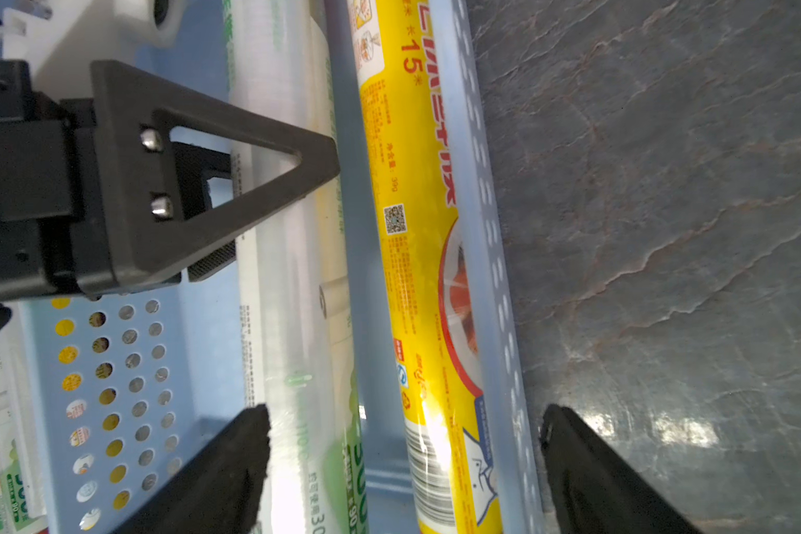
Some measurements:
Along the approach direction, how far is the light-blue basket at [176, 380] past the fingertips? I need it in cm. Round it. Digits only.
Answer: 11
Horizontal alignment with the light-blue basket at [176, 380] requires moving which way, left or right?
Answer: left
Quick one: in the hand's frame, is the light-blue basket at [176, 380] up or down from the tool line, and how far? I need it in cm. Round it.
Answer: 11 down
